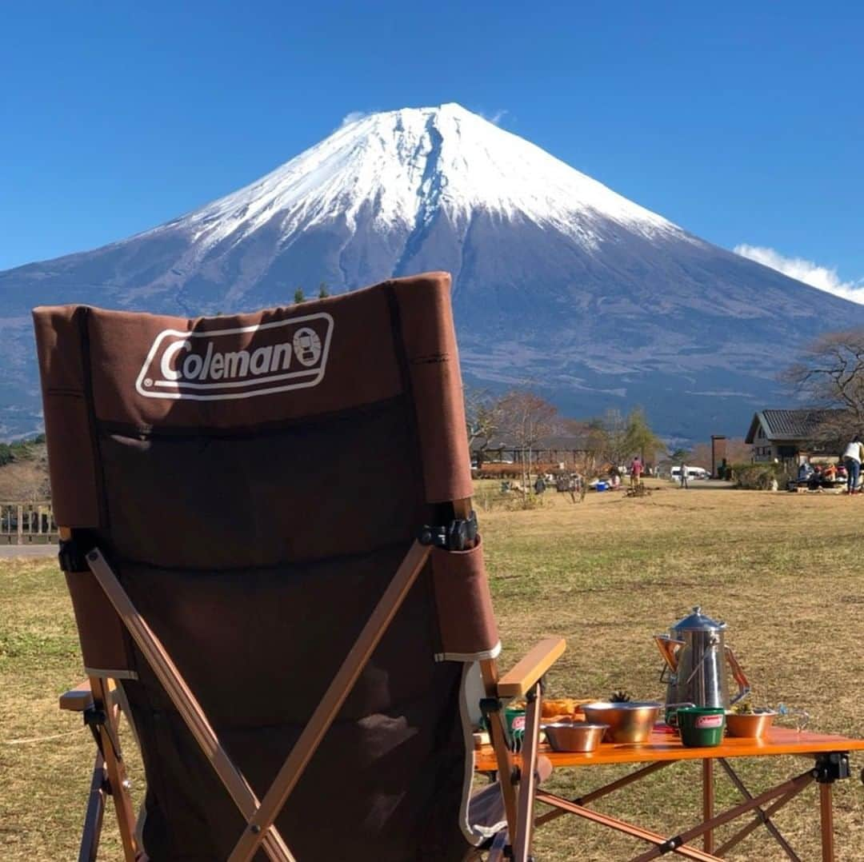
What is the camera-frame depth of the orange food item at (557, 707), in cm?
354.3
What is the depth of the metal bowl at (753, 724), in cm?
326.0
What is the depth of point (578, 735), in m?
3.152
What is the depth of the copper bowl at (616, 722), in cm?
322.1
